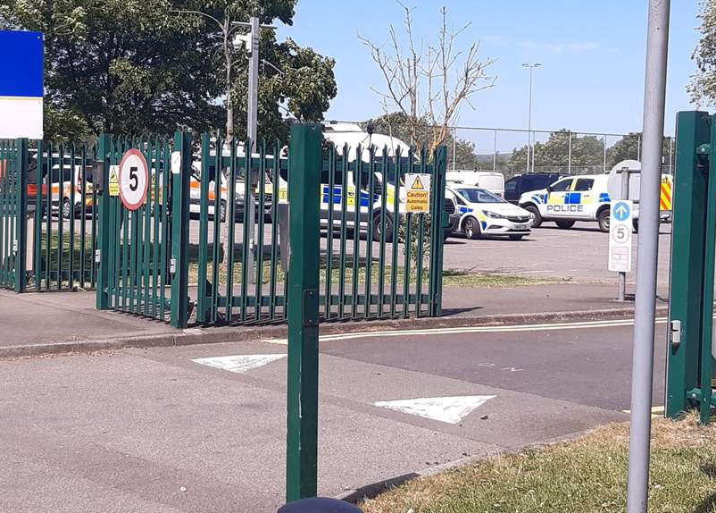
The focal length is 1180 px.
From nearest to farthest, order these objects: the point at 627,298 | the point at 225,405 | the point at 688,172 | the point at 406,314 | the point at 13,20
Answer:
the point at 688,172, the point at 225,405, the point at 406,314, the point at 627,298, the point at 13,20

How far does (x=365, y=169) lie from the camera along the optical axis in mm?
14185

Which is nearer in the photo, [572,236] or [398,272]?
[398,272]

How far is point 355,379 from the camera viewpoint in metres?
10.9

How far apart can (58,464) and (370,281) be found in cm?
785

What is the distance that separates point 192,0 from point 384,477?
34.2 metres

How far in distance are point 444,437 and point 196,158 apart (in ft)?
19.5

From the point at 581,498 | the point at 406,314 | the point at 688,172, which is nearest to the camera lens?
the point at 581,498

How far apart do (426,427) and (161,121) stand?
32.4m

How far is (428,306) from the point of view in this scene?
51.1ft

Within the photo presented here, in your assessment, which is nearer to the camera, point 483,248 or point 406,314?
point 406,314

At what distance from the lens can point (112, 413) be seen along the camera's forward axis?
30.1 feet

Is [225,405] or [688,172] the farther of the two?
[225,405]

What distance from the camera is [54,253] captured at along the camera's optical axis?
58.0ft

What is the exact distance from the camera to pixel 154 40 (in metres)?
39.8

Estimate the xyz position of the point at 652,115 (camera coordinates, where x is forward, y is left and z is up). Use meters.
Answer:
(5.28, -1.30, 0.62)

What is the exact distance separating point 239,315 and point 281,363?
254 centimetres

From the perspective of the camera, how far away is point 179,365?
11468mm

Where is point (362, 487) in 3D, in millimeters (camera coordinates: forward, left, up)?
(6929, -20, -1347)

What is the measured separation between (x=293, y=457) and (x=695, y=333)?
150 inches

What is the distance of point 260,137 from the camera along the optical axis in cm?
3757

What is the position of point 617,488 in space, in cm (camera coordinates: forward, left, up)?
(694, -149, -134)

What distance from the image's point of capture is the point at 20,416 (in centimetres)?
901
